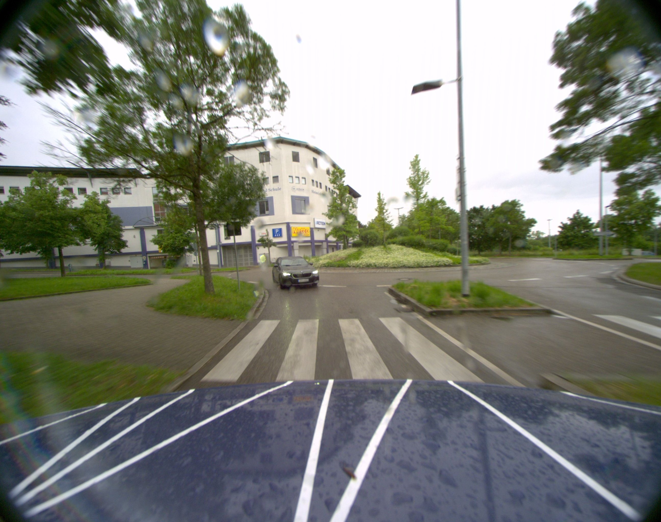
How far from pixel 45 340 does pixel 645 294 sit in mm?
15930

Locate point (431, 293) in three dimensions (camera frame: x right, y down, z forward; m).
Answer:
(2.79, 0.84, 6.52)

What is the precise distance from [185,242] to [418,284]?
1561 inches

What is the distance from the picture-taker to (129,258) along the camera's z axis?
44.4 m

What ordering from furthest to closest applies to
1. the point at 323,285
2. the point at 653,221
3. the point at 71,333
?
1. the point at 653,221
2. the point at 323,285
3. the point at 71,333

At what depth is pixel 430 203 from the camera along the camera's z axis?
2282 centimetres

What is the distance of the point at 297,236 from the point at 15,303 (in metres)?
36.9

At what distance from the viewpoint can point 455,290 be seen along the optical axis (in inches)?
286

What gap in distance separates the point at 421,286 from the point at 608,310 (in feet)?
14.7

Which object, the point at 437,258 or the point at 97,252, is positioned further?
the point at 97,252

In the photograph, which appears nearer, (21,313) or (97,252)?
(21,313)

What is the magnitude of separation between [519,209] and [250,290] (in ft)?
147

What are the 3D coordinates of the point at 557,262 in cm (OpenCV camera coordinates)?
(1952, -11, 2008)

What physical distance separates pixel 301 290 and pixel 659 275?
590 inches

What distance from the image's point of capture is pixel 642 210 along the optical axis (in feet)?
87.3

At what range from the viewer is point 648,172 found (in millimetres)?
15305

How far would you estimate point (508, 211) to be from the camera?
31.0 m

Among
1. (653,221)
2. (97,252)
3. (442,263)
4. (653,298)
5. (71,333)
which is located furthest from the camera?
(97,252)

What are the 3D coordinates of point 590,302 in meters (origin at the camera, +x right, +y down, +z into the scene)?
(7.21, 1.09, 6.46)

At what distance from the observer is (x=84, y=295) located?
10.5 m

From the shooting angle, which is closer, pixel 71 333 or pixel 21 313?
pixel 71 333

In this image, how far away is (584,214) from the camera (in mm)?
46099

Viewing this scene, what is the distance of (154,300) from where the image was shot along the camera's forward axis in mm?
8449
